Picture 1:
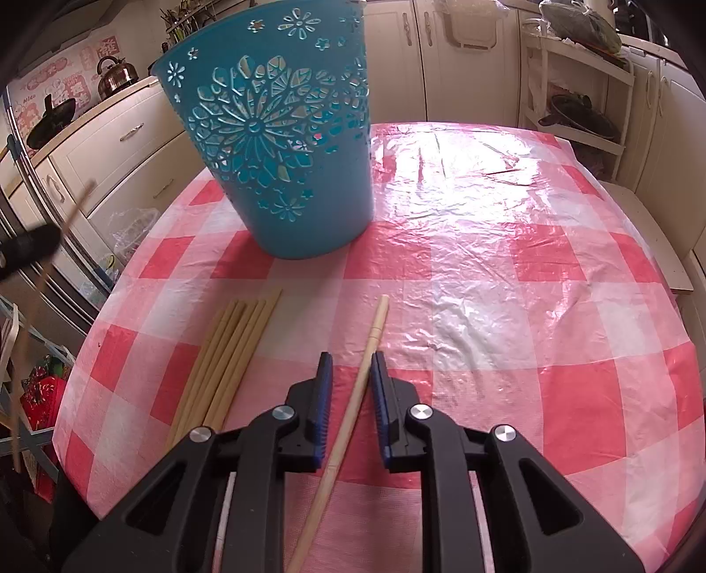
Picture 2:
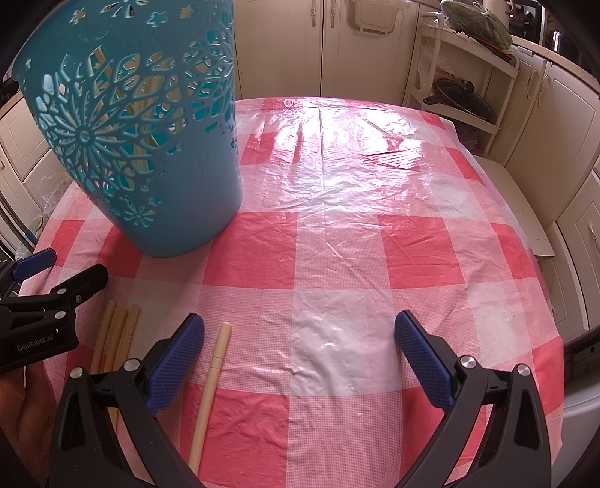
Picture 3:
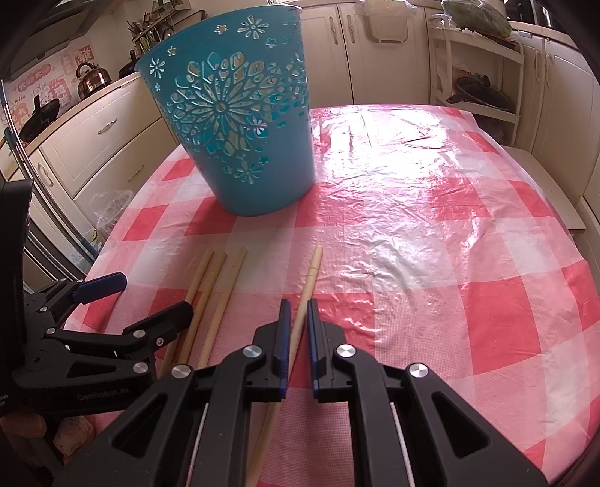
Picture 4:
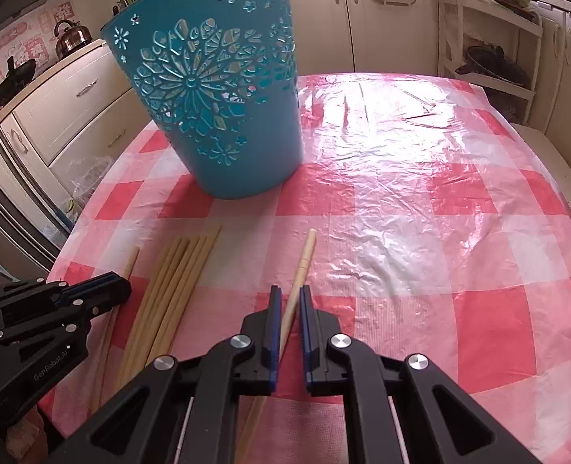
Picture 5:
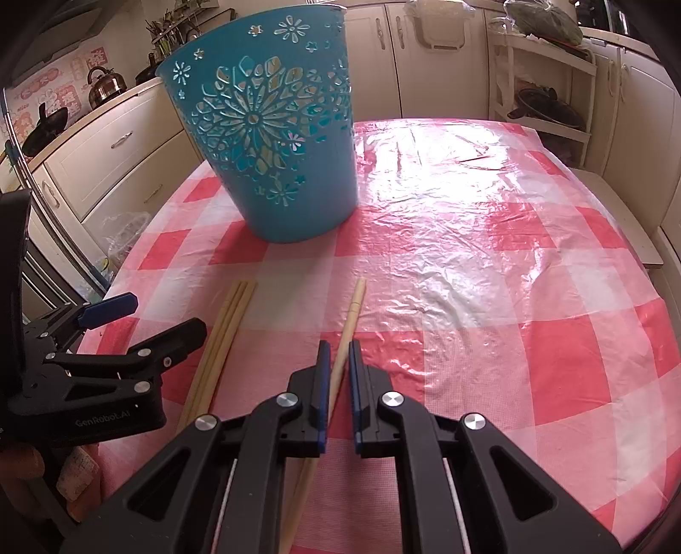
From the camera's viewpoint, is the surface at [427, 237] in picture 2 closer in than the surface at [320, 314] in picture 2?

nope

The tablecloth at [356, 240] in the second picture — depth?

about 0.141 meters

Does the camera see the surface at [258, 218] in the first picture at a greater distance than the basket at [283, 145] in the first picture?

yep

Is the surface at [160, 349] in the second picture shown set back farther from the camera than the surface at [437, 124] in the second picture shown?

nope

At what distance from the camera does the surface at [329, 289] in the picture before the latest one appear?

about 0.129 meters

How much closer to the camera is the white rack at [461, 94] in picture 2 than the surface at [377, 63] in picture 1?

0.161 meters

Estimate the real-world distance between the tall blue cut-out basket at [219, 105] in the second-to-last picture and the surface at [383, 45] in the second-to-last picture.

about 1.012 meters

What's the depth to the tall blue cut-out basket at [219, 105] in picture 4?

about 0.122 meters

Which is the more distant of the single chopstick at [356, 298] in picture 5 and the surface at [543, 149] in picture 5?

the surface at [543, 149] in picture 5

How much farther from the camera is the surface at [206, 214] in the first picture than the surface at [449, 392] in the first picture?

about 0.140 meters

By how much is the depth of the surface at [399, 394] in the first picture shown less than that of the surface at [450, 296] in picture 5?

0.047 meters

